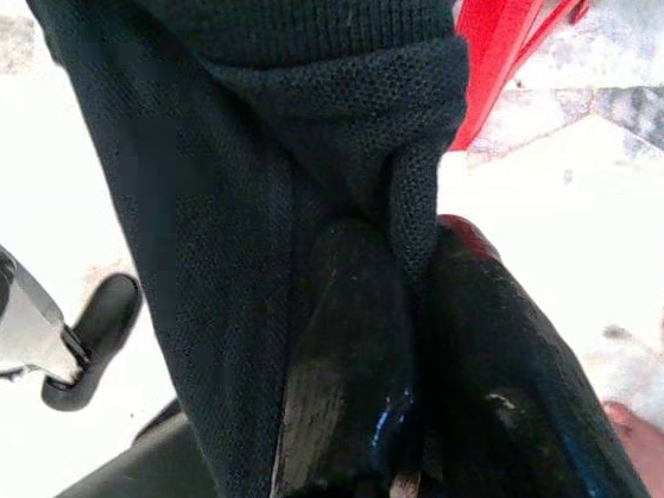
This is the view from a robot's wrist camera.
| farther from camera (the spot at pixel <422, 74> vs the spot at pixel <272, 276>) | spot at pixel <272, 276> |
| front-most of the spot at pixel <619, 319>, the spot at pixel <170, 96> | spot at pixel <170, 96> |
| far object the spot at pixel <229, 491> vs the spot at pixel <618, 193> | spot at pixel <618, 193> |
